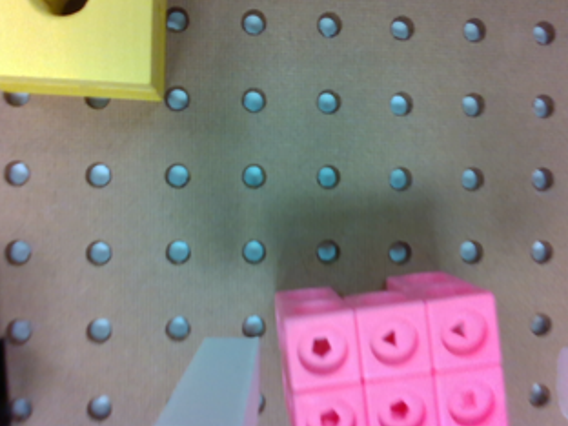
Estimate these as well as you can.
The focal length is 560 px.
Input: Compare the depth of the spot at pixel <259, 13> and the pink block at <388, 355>; which is closer to the camera? Use a full sentence.
Output: The nearer to the camera, of the spot at pixel <259, 13> and the pink block at <388, 355>, is the pink block at <388, 355>.
Input: What depth does the camera see the spot at pixel <22, 303> at? Use a full sentence.
Output: The picture puts the spot at pixel <22, 303> at a depth of 183 millimetres.
Input: Estimate the camera's range to the spot at pixel <108, 213>. Use a full sentence.
Output: From the look of it, the spot at pixel <108, 213> is 185 millimetres from the camera.
